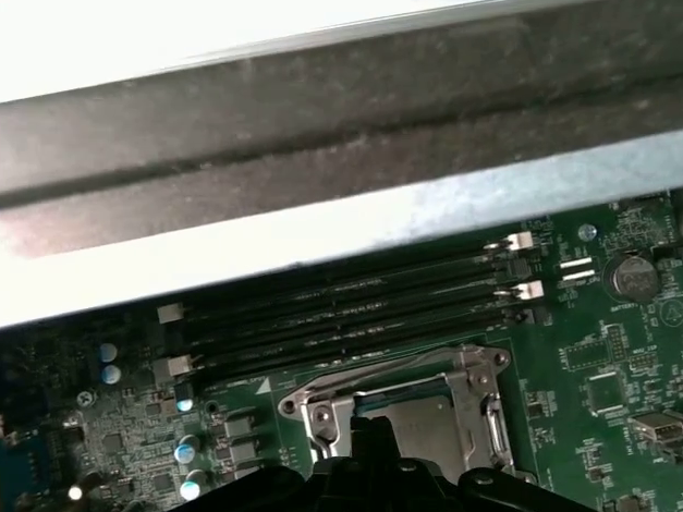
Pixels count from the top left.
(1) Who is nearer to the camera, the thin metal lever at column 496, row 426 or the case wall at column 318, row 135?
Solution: Pretty sure it's the case wall.
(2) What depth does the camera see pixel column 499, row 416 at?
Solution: 0.182 meters, roughly.
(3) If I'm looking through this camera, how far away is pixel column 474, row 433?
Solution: 0.180 meters.
